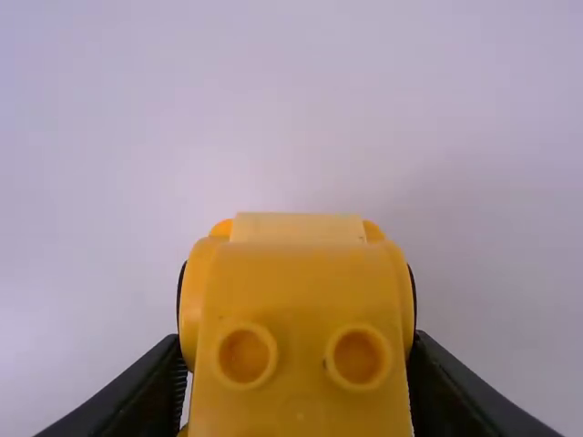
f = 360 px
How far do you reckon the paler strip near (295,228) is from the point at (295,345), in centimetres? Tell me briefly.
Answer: The 3D distance between the paler strip near (295,228) and the point at (295,345) comes to 3.3 centimetres.
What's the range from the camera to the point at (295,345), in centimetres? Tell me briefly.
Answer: Along the camera's viewing axis, the point at (295,345) is 6.4 centimetres out.
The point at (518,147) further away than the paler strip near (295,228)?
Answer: yes
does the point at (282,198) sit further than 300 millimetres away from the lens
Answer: no
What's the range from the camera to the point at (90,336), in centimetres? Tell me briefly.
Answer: Looking through the camera, the point at (90,336) is about 17.7 centimetres away.
